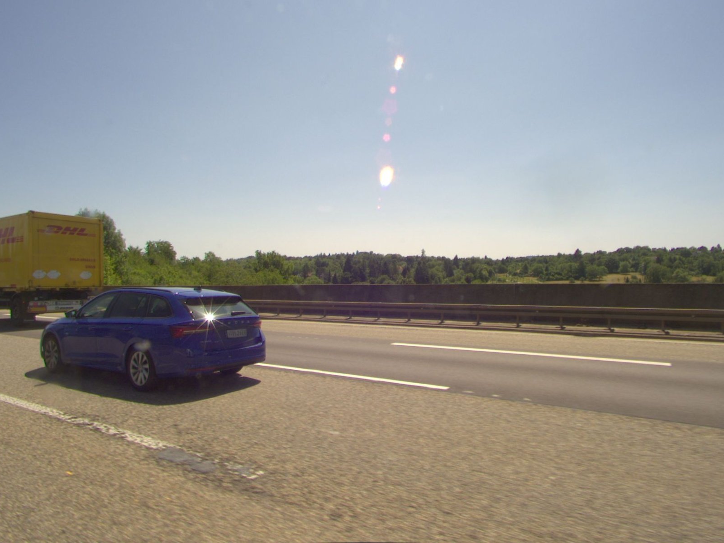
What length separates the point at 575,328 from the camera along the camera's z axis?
1367 cm

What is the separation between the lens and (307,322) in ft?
58.5

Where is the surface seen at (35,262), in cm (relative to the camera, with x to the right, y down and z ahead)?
(-1160, -30, 1591)

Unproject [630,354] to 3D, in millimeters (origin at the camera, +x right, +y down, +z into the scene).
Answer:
(5811, 1738, 9540)

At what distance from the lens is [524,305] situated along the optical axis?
15243 millimetres

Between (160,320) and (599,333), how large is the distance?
1155 centimetres

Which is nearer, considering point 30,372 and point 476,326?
point 30,372

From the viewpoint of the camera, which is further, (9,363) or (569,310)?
(569,310)

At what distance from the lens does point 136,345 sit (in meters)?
6.35

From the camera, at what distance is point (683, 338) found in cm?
1150

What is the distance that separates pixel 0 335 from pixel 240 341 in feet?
38.1

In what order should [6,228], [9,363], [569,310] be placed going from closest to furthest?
[9,363] < [569,310] < [6,228]

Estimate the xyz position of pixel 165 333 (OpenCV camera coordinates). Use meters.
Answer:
(-2.68, 0.81, 6.07)

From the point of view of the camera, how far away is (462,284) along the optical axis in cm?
1646

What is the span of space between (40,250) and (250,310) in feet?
44.6

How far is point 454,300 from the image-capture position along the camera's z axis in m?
16.7

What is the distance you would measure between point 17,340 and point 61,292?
666 centimetres

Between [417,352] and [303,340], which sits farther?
[303,340]

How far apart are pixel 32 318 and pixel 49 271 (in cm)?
177

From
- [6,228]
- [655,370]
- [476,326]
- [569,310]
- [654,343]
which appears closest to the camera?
[655,370]

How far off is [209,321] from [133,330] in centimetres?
139

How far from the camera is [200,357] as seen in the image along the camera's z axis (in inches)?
230

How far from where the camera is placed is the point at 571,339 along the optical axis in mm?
12061
